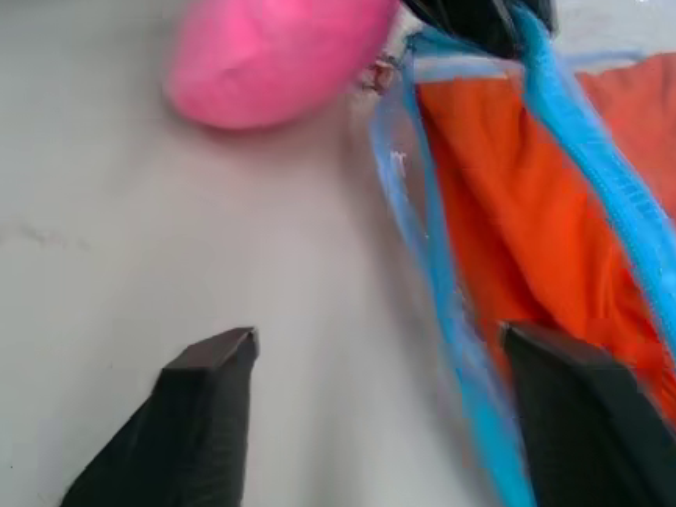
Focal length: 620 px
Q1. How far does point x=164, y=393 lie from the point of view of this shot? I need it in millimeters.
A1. 72 mm or so.

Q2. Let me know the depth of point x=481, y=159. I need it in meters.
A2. Depth: 0.199 m.

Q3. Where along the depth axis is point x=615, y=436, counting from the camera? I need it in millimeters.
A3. It's about 63 mm away.

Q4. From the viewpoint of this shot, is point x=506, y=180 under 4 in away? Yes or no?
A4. no

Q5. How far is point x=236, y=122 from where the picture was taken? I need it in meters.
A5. 0.226 m or so.

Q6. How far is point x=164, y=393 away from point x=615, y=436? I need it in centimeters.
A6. Somewhere around 5.0 cm.

